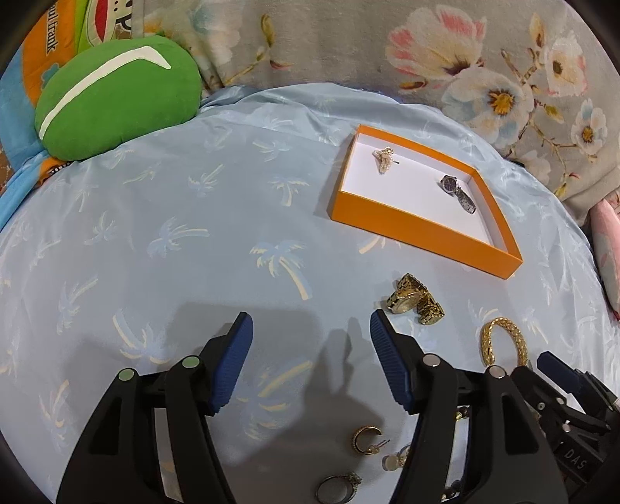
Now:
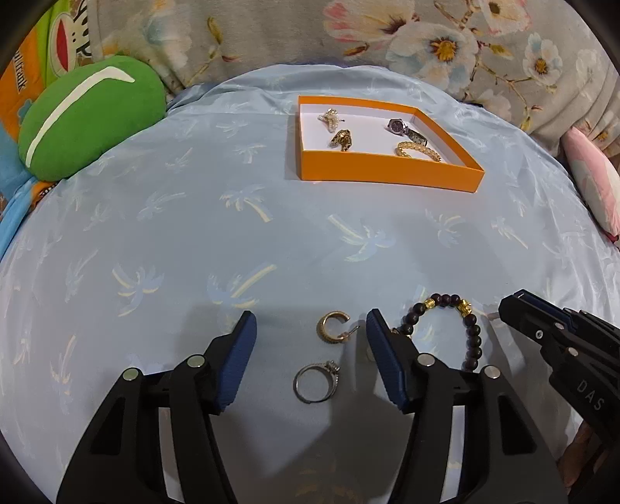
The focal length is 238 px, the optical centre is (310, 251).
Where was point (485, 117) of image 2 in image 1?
[525, 180]
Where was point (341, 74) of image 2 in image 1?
[396, 109]
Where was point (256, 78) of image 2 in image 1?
[303, 94]
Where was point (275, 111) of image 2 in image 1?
[320, 137]
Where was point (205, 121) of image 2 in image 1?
[241, 134]
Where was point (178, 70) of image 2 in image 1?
[219, 66]
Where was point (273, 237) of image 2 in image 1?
[310, 321]
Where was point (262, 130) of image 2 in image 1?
[304, 161]
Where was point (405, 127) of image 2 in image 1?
[458, 187]
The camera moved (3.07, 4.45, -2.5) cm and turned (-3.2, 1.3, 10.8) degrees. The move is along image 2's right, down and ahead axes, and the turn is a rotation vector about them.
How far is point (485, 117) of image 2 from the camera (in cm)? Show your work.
Same point in image 1: (525, 180)
Lens distortion: too large to triangulate
Depth by eye ≈ 37.8 cm
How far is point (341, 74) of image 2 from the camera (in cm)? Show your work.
Same point in image 1: (396, 109)
Lens distortion: too large to triangulate
Depth by eye ≈ 34.5 cm
